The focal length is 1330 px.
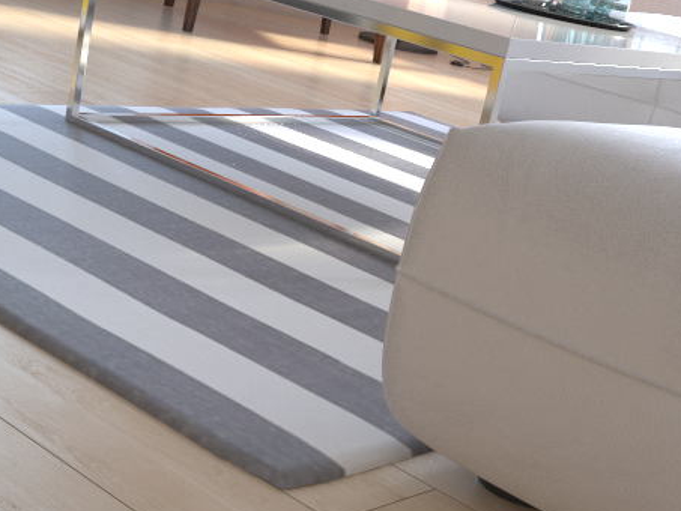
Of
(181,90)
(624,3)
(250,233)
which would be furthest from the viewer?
(181,90)

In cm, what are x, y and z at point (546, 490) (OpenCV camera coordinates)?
(22, 25, 141)

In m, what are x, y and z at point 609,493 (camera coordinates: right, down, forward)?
(0.27, 0.24, 1.35)

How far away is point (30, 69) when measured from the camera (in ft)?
11.6

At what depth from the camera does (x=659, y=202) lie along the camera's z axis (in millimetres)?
1317

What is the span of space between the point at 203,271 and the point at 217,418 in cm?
57

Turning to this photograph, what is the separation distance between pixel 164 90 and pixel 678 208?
2.51 meters

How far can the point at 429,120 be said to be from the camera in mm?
4018

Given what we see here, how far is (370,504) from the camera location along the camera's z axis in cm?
145

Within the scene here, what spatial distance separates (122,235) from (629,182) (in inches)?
42.0

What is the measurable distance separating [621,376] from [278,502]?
0.38 m

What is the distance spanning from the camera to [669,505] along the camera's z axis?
4.29 ft

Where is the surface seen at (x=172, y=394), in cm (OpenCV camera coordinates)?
(-20, 17, 159)

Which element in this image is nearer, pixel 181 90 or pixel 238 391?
pixel 238 391

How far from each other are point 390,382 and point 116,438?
12.5 inches

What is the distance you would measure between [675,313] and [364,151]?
2097mm

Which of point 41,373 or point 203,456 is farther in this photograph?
point 41,373

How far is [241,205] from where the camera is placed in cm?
255

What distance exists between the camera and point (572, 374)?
4.44 feet

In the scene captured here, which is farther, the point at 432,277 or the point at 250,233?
the point at 250,233

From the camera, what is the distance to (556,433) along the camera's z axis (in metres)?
1.37

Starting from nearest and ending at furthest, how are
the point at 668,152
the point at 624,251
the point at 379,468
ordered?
the point at 624,251 → the point at 668,152 → the point at 379,468

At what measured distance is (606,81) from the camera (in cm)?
371
